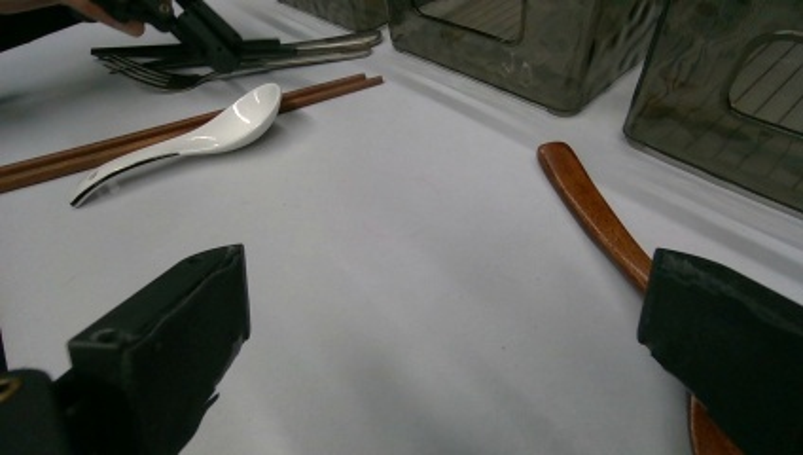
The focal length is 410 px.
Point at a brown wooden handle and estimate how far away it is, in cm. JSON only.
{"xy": [572, 184], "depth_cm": 18.0}
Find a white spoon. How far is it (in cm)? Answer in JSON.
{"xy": [230, 131], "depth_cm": 23.9}
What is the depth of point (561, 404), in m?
0.130
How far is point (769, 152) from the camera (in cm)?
15.5
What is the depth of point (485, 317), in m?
0.153
